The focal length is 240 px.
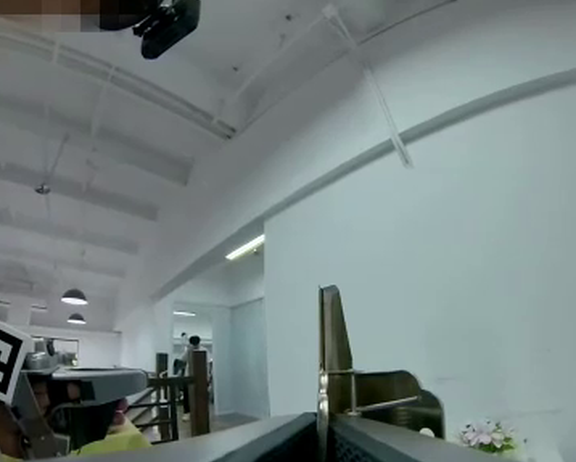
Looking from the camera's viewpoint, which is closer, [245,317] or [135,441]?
[135,441]

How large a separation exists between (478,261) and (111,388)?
3.384ft

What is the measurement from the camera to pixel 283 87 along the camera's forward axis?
217.2 centimetres

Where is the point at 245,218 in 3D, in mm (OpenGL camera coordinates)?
(-331, 104, -1929)

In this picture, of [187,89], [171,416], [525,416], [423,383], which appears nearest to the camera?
[525,416]

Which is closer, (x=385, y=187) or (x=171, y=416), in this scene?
(x=385, y=187)

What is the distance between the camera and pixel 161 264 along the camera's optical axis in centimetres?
348.0

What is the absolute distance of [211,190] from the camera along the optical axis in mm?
2677

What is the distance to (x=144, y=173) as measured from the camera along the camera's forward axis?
3.566 m

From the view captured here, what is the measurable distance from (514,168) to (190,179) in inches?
138.24

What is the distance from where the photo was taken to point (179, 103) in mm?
2322

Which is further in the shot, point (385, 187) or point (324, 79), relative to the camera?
point (324, 79)

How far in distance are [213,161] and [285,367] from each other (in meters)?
2.500

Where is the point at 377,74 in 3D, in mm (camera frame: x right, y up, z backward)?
(518, 1004, -1409)

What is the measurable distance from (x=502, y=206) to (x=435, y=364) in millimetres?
657

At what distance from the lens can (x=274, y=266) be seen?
1.574m

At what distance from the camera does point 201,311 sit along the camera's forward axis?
16.250 ft

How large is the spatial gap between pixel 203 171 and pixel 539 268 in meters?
3.269

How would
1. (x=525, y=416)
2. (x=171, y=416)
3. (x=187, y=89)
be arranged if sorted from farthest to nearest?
(x=187, y=89), (x=171, y=416), (x=525, y=416)

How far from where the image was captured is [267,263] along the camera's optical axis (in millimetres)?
1638

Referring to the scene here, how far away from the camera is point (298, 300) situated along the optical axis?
132.1 centimetres

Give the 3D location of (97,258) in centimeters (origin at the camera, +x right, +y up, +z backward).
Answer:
(-468.5, -42.5, -529.5)

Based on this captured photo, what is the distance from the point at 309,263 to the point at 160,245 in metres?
3.291
